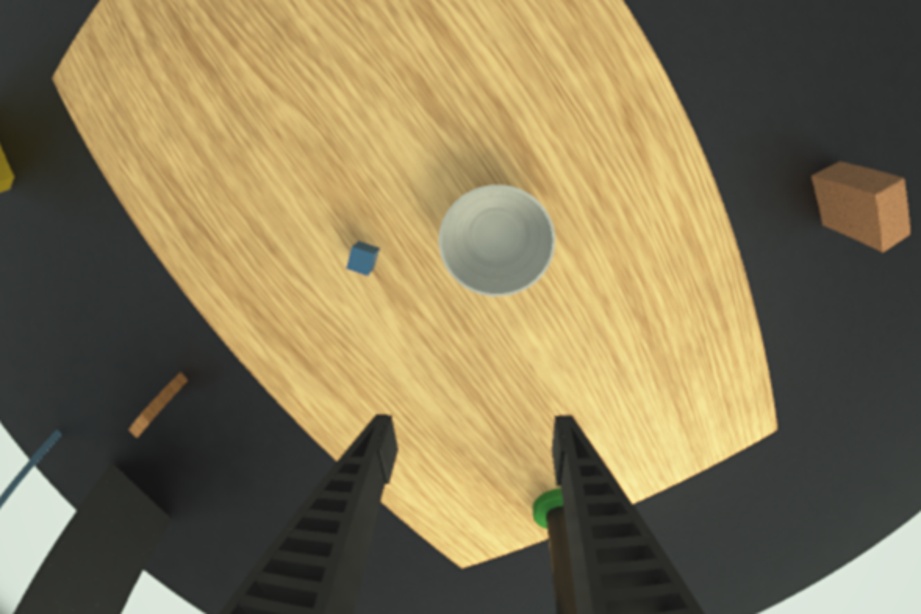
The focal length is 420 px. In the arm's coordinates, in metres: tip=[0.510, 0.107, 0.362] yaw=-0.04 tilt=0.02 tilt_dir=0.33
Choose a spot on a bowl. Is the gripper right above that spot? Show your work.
Bowl: pixel (496, 241)
Where the gripper would land: (483, 234)
Gap right in the image ≈ 0.014 m
Gap up in the image ≈ -0.007 m
Image right, in the arm's axes = (cos(yaw), sin(yaw)) = (cos(-0.04), sin(-0.04)) = (0.999, -0.040)
Image up, in the arm's axes = (-sin(yaw), cos(yaw)) = (0.040, 0.999)
Move = gap right * image right + gap up * image up = 0.014 * (0.999, -0.040) + (-0.007) * (0.040, 0.999) = (0.014, -0.008) m
Goal = tip + move = (0.510, 0.107) + (0.014, -0.008) = (0.524, 0.099) m
Distance to move = sqrt(0.014^2 + (-0.008)^2) = 0.016 m
Lined up (within 0.02 m)? 0.016 < 0.02, so yes
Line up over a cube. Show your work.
Cube: pixel (363, 258)
Where the gripper would land: (483, 234)
Gap right in the image ≈ -0.128 m
Gap up in the image ≈ -0.014 m
Image right, in the arm's axes = (cos(yaw), sin(yaw)) = (cos(-0.04), sin(-0.04)) = (0.999, -0.040)
Image up, in the arm's axes = (-sin(yaw), cos(yaw)) = (0.040, 0.999)
Move = gap right * image right + gap up * image up = -0.128 * (0.999, -0.040) + (-0.014) * (0.040, 0.999) = (-0.128, -0.009) m
Goal = tip + move = (0.510, 0.107) + (-0.128, -0.009) = (0.382, 0.098) m
Distance to move = sqrt((-0.128)^2 + (-0.009)^2) = 0.128 m
Lined up before the move (within 0.02 m)? 0.128 >= 0.02, so no
